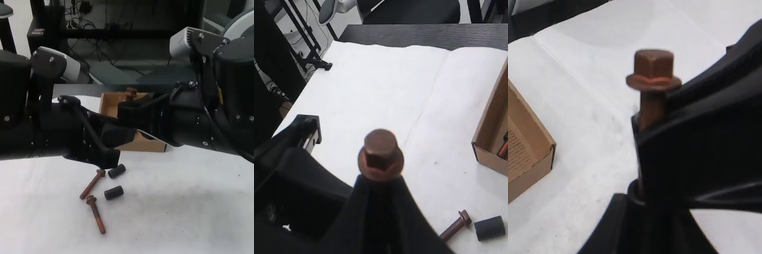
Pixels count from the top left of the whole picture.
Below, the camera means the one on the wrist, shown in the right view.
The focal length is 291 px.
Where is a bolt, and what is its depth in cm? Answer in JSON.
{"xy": [653, 69], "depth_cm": 8.5}
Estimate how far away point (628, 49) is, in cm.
49.8
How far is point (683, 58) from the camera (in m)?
0.528
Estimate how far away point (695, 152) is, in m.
0.089
